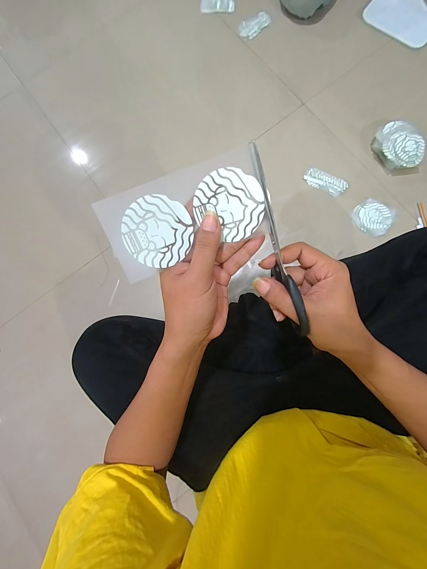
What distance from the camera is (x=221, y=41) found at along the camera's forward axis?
0.682 metres

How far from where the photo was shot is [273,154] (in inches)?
24.18

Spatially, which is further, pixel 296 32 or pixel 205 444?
pixel 296 32

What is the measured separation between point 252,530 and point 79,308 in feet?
1.988

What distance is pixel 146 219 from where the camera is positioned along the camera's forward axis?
0.224 meters

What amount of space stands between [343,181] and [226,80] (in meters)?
0.442

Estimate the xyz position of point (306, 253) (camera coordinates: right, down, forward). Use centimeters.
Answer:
(10.3, -3.4, 25.7)

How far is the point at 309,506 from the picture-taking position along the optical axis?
0.798ft

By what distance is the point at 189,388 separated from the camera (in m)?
0.295

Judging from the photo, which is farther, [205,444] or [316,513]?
[205,444]

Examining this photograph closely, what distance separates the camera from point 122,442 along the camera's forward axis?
307 millimetres

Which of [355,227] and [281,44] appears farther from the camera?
[281,44]

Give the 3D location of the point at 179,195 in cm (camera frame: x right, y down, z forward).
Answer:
(-3.3, -8.5, 22.5)

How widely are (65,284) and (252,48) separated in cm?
85.1

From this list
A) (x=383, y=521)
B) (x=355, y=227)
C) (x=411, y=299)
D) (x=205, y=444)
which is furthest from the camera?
(x=355, y=227)

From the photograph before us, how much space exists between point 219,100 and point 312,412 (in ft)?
2.622

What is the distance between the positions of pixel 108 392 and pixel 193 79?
2.743 ft

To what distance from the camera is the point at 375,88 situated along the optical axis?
0.633 metres

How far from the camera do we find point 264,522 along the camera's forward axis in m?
0.234

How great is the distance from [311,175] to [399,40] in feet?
1.528

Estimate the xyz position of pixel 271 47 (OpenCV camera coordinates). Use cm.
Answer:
(16.6, -68.3, 67.3)

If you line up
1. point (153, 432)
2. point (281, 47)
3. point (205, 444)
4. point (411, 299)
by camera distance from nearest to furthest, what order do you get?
point (153, 432) < point (411, 299) < point (205, 444) < point (281, 47)

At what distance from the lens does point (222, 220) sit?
0.766ft
